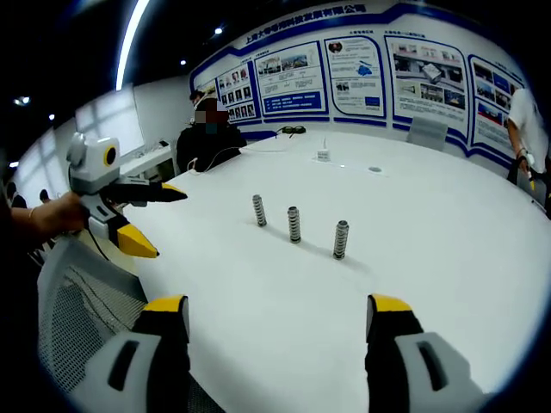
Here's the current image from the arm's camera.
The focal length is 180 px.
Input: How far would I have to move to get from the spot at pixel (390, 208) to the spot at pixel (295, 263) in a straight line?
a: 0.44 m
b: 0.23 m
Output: b
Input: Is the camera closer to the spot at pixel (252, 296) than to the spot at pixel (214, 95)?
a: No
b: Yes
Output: b
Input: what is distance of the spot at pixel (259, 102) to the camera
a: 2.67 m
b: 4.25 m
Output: a
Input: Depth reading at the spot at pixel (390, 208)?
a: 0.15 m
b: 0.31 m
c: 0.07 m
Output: b
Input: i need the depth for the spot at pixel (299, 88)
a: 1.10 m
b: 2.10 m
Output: b
